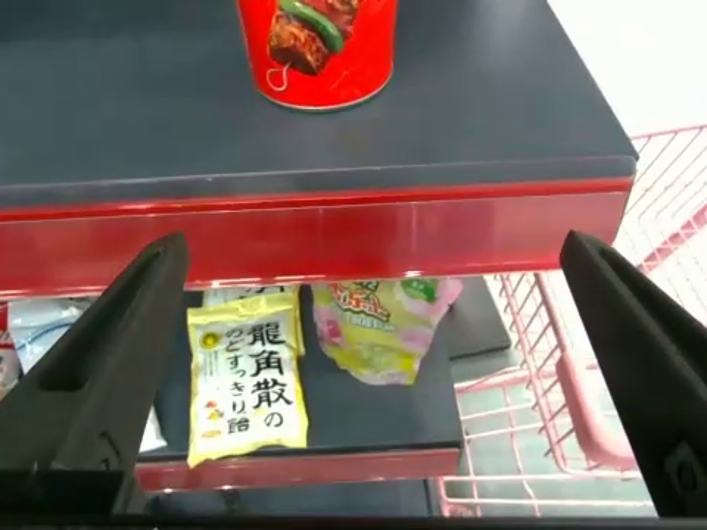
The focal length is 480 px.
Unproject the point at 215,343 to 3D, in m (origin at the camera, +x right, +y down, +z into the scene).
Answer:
(-0.138, 0.079, 0.476)

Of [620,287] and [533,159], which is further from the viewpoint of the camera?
[533,159]

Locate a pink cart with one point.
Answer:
[591, 414]

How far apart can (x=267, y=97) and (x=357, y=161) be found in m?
0.055

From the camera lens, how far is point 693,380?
78 millimetres

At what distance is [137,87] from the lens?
22.7 cm

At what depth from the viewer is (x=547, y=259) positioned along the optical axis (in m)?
0.210

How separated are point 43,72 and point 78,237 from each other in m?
0.108

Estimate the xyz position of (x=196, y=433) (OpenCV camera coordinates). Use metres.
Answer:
(-0.143, 0.154, 0.432)

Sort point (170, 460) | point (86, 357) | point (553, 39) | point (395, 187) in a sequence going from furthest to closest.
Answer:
point (170, 460)
point (553, 39)
point (395, 187)
point (86, 357)

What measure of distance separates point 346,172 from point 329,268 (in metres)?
0.044

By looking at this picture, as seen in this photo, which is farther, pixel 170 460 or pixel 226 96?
pixel 170 460

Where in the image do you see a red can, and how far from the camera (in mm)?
(314,43), 183 mm

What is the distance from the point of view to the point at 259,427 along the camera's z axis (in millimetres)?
431

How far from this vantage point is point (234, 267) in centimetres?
20.5

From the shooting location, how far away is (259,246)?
200 millimetres

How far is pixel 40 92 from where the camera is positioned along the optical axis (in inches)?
8.96

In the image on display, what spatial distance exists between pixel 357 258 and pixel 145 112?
0.388 feet

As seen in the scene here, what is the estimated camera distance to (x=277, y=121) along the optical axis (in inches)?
8.16
